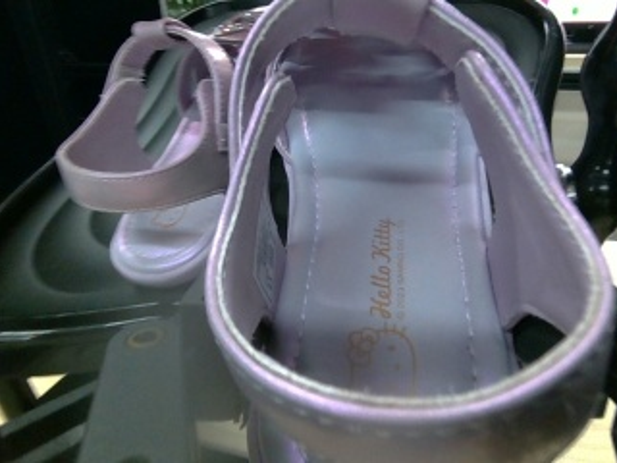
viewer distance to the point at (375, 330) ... 3.4 inches
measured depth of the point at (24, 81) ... 46.1 inches
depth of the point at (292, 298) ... 3.7 inches
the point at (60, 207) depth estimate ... 9.3 inches
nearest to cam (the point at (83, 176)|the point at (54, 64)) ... the point at (83, 176)
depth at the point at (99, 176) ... 5.8 inches
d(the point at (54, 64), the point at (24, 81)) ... 3.7 inches
